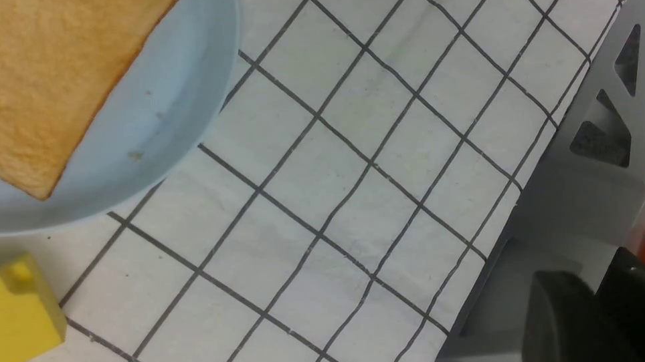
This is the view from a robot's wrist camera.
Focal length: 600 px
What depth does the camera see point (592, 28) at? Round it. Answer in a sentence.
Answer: It's 38cm away.
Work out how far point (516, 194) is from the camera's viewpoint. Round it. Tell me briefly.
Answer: Looks like 36cm.
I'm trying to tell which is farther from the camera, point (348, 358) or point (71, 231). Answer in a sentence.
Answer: Point (348, 358), it's more distant.
